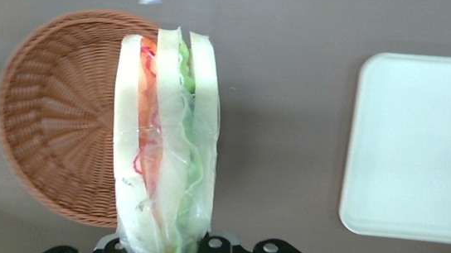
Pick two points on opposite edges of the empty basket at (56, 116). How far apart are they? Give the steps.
True span ≈ 27.2 cm
Opposite edges: (46, 205), (88, 11)
Apparent span = sqrt((88 - 46)^2 + (205 - 11)^2) = 198 px
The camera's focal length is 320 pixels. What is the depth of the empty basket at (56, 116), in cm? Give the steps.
Distance = focal length * true span / apparent span = 320 * 27.2 / 198 = 44.0 cm
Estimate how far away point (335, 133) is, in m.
0.459
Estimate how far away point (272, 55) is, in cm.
44.8
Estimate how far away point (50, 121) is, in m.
0.471
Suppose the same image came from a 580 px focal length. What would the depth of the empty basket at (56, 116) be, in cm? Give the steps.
Distance = focal length * true span / apparent span = 580 * 27.2 / 198 = 79.7 cm
